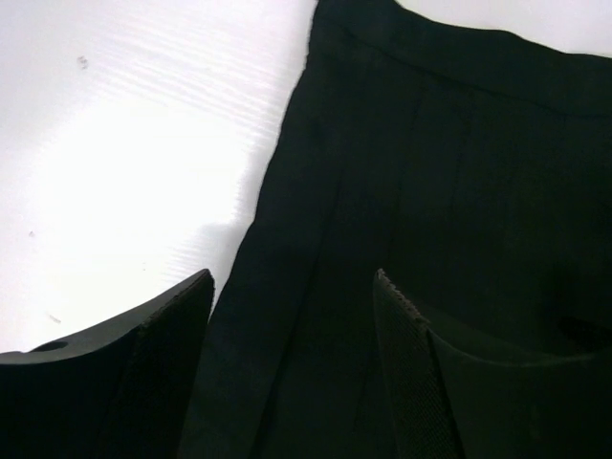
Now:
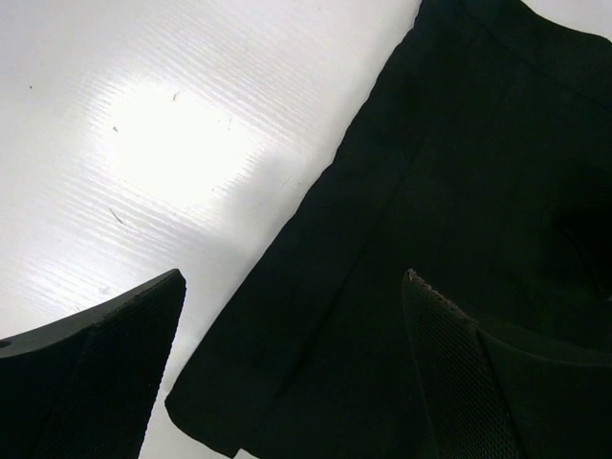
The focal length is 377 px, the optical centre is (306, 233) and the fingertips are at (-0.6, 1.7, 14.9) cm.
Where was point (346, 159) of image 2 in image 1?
[267, 215]
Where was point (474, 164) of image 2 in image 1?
[401, 188]
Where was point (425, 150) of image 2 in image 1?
[346, 188]
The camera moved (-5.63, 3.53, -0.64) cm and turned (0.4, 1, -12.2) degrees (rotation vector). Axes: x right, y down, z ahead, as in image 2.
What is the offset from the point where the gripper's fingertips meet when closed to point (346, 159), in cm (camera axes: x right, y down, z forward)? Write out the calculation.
Same point in image 1: (267, 215)
Lens distortion: small
Corrected for the turn = (267, 215) rotated by (-0.4, -1, 12.2) degrees = (265, 209)
Parallax in x = 265 - 346 = -81 px
Pixels from centre = 265 - 306 = -41 px
Depth = (focal length * move right - pixels from centre * move ahead) / parallax = (377 * (-5.63) - (-41) * (-0.64)) / (-81) = (-2122.51 - 26.24) / (-81) = -2148.75 / (-81) = 26.5 cm
Right of the camera = (x - centre x) * depth / focal length = (346 - 306) * 26.5 / 377 = 2.8 cm
Down from the camera = (y - centre y) * depth / focal length = (159 - 233) * 26.5 / 377 = -5.2 cm
Offset = (right, down, depth) - fingertips = (2.8, -5.2, 26.5) - (-0.6, 1.7, 14.9) = (3.4, -6.9, 11.6) cm
If I closed now, would that point be between the fingertips? no
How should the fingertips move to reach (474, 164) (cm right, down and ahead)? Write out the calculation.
Same point in image 1: (401, 188)
Lens distortion: small
Corrected for the turn = (401, 188) rotated by (-0.4, -1, 12.2) degrees = (401, 211)
Parallax in x = 401 - 474 = -73 px
Pixels from centre = 401 - 306 = 95 px
Depth = (focal length * move right - pixels from centre * move ahead) / parallax = (377 * (-5.63) - 95 * (-0.64)) / (-73) = (-2122.51 - (-60.8)) / (-73) = -2061.71 / (-73) = 28.2 cm
Right of the camera = (x - centre x) * depth / focal length = (474 - 306) * 28.2 / 377 = 12.6 cm
Down from the camera = (y - centre y) * depth / focal length = (164 - 233) * 28.2 / 377 = -5.2 cm
Offset = (right, down, depth) - fingertips = (12.6, -5.2, 28.2) - (-0.6, 1.7, 14.9) = (13.2, -6.9, 13.3) cm
If I closed now, would that point be between the fingertips? no
